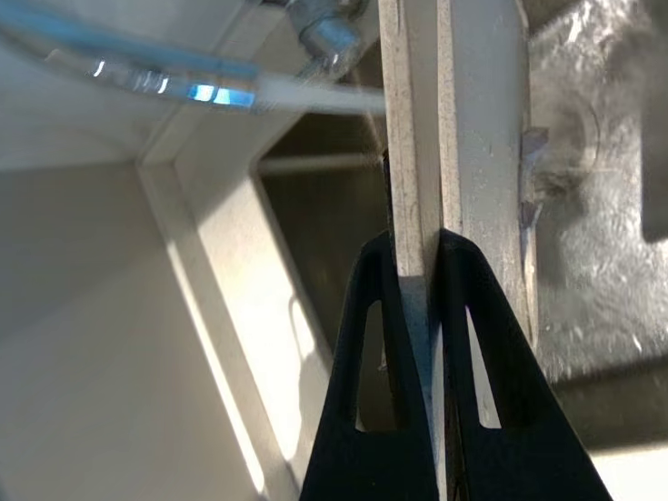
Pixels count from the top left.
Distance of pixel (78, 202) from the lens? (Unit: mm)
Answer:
823
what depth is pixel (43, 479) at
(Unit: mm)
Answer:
659
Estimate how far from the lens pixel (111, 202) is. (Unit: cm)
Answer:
85.4
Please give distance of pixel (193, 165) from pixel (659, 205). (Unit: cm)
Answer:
62.4
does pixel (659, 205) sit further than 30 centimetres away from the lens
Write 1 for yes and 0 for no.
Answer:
1
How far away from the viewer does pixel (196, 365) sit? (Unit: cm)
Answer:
83.4
